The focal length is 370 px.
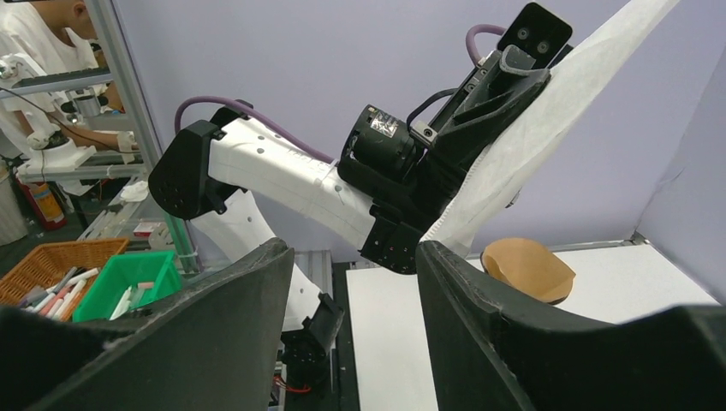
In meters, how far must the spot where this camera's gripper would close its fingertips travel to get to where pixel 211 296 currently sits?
0.071

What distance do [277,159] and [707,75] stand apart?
846 mm

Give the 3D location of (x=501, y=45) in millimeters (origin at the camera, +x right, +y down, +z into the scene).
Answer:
(107, -120, 278)

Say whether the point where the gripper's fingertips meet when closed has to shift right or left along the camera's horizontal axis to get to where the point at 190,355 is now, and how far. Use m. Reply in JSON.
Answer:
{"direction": "left", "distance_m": 0.027}

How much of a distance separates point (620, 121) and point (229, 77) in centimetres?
75.1

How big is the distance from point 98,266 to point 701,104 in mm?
1272

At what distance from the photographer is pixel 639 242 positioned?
0.879 meters

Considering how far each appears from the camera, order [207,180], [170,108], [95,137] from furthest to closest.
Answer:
[95,137]
[170,108]
[207,180]

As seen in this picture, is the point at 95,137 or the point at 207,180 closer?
the point at 207,180

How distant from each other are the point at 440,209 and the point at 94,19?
552 millimetres

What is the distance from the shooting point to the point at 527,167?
0.379 feet

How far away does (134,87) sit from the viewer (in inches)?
22.27

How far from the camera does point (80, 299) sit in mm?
680

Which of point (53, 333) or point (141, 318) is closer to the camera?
point (53, 333)

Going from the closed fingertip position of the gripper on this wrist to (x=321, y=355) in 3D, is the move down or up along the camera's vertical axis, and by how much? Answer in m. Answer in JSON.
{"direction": "down", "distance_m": 0.188}

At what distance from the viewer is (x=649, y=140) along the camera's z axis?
76.9cm

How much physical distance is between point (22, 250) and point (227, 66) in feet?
8.025

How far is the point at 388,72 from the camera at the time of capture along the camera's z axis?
0.627 metres

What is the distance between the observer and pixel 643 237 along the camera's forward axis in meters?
0.883

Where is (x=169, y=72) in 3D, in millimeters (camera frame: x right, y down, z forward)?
(-307, -211, 587)

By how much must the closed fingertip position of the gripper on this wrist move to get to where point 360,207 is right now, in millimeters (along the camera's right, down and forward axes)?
(3, -15, 196)

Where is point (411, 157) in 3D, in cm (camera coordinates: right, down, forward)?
(4.3, -3.9, 31.0)

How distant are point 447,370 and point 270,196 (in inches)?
11.85

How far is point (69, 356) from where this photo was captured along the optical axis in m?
0.041

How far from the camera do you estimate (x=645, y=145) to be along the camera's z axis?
30.53 inches

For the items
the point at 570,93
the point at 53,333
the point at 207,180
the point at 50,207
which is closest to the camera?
the point at 53,333

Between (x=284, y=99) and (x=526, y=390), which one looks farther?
(x=284, y=99)
